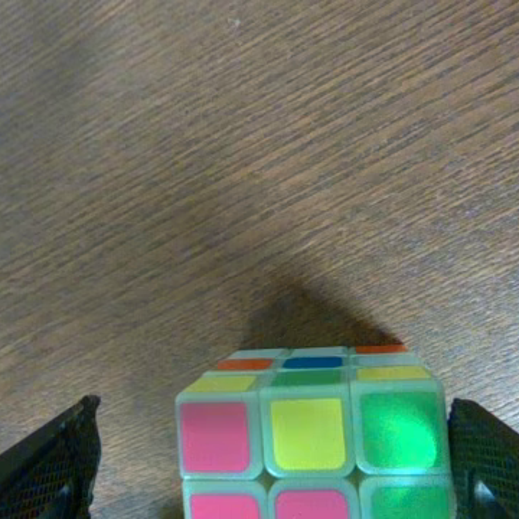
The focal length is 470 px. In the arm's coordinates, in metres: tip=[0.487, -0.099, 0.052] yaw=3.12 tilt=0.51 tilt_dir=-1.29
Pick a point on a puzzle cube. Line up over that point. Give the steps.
Puzzle cube: at (216, 404)
Where the gripper would land: (258, 429)
Error right in the image ≈ -0.008 m
Error up in the image ≈ 0.005 m
Image right, in the arm's axes = (cos(yaw), sin(yaw)) = (cos(3.12), sin(3.12)) = (-1.000, 0.022)
Image up, in the arm's axes = (-sin(yaw), cos(yaw)) = (-0.022, -1.000)
Move = error right × image right + error up × image up = -0.008 × (-1.000, 0.022) + 0.005 × (-0.022, -1.000) = (0.008, -0.005) m
Goal = tip + move = (0.487, -0.099) + (0.008, -0.005) = (0.495, -0.104) m
Length of the move = √(0.008² + (-0.005)²) = 0.009 m
Lined up to begin with (within 0.02 m)? 0.009 < 0.02, so yes
